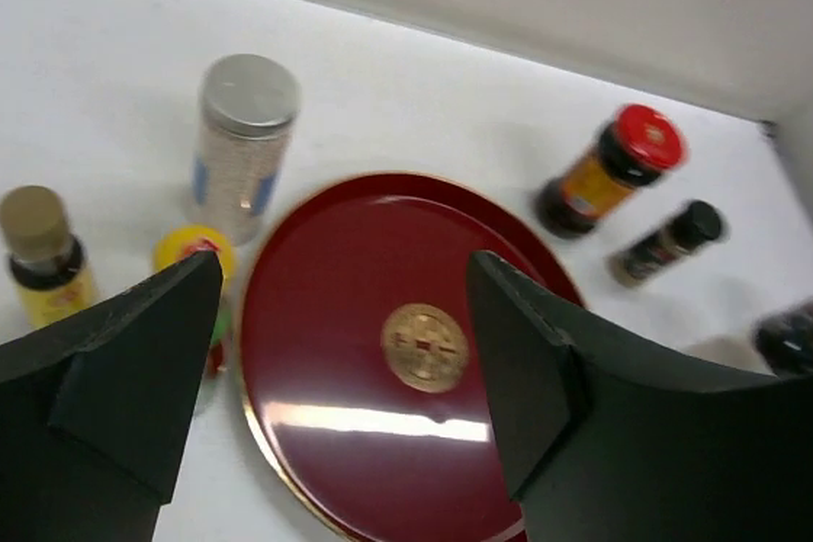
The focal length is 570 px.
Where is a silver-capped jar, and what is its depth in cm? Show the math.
Position in the image: (248, 95)
Endpoints: (200, 134), (280, 160)
Apparent span = sqrt((280 - 200)**2 + (160 - 134)**2) = 84 px
True span ~ 5.2 cm
Distance = focal length * true span / apparent span = 570 * 5.2 / 84 = 35.3 cm
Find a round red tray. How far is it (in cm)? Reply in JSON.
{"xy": [365, 397], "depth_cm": 41.1}
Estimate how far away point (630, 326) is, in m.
0.524
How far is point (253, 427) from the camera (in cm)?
35.9
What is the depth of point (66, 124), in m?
0.456
